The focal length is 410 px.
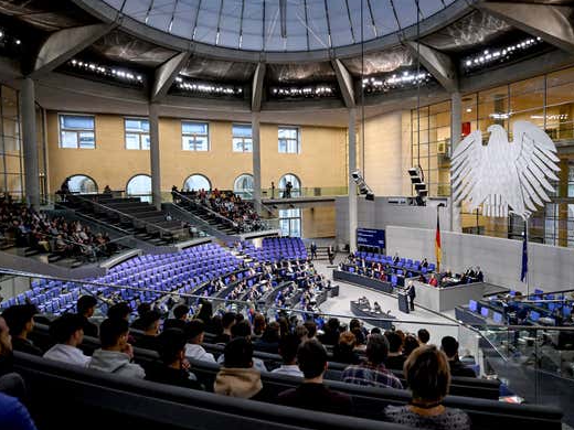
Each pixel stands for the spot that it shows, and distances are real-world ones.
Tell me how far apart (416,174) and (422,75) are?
12.8 meters

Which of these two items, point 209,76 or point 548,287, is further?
point 209,76

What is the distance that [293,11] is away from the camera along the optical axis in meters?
22.9

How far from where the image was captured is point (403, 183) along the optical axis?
29.1m

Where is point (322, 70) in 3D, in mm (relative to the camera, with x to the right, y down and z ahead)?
(2327, -9364, 26708)

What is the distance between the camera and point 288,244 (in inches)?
1025

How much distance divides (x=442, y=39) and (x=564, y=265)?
12.2 meters

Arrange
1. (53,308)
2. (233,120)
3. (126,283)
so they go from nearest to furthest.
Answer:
1. (53,308)
2. (126,283)
3. (233,120)

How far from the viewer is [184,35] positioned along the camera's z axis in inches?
884

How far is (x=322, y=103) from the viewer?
28.9 metres

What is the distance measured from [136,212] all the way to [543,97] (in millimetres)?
21976

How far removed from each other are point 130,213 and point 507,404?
75.3ft

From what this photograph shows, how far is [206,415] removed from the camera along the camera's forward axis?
1.38 metres

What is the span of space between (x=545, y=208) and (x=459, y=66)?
900 cm

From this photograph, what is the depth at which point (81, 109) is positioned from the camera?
1076 inches

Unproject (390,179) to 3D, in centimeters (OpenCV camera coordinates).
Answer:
(755, -262, 3007)

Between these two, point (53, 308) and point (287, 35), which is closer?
point (53, 308)

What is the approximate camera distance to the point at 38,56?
18197mm

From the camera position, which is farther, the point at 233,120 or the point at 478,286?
the point at 233,120

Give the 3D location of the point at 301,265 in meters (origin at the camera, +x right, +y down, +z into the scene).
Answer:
(0.82, 2.72, 22.40)

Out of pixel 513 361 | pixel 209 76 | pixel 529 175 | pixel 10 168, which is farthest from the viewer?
pixel 209 76

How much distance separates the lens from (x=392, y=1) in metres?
20.5

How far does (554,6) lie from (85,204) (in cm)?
2255
